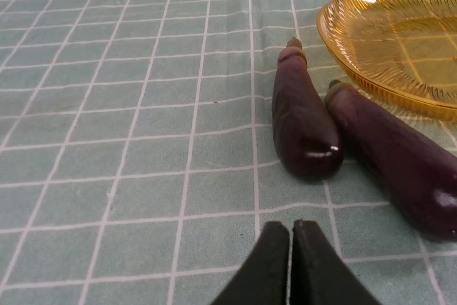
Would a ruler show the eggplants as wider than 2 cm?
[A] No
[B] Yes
B

